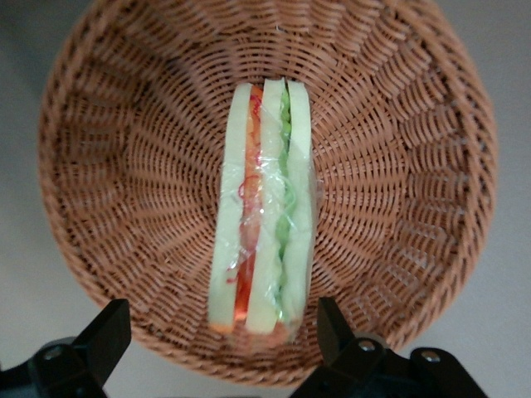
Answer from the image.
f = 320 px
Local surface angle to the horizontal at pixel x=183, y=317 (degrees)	49°
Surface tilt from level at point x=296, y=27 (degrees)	48°
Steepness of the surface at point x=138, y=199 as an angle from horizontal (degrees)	5°
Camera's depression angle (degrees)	74°
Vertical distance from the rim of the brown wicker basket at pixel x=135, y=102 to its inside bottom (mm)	48 mm
